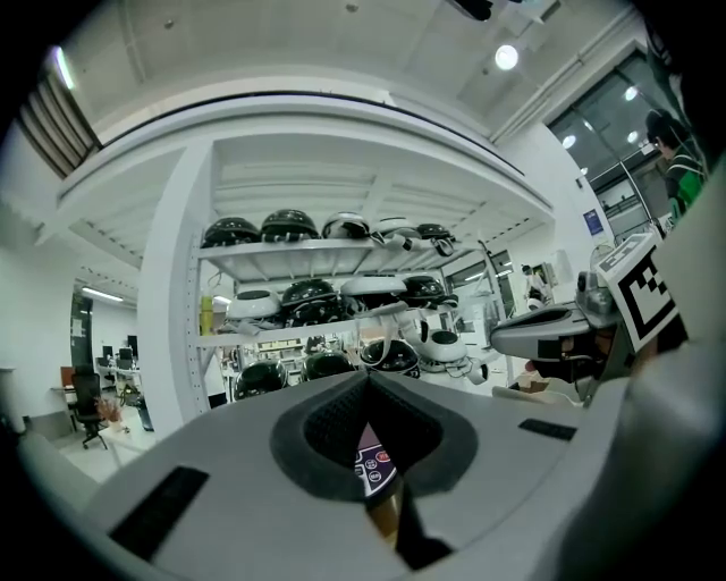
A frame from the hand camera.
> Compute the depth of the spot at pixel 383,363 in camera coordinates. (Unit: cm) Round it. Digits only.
92
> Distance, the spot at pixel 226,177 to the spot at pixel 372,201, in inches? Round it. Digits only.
62
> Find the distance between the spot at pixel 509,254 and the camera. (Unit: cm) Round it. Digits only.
348
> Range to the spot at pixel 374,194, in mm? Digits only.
1820
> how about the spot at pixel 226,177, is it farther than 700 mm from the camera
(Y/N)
Y
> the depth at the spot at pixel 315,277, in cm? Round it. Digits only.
137
